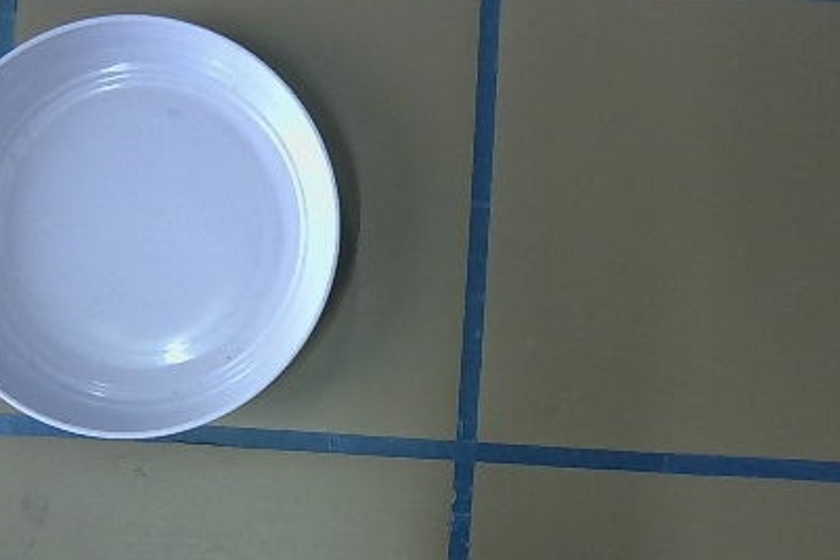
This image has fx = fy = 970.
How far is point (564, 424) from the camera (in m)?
0.473
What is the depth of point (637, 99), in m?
0.478
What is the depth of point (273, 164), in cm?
47.2
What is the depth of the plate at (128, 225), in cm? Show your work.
True span ≈ 19.7 cm
Opposite edges: (127, 15), (127, 437)
Span in the image = 437 − 15 = 422 px
Distance from the camera = focal length × true span ÷ span in the image = 970 × 19.7 ÷ 422 = 45.3 cm
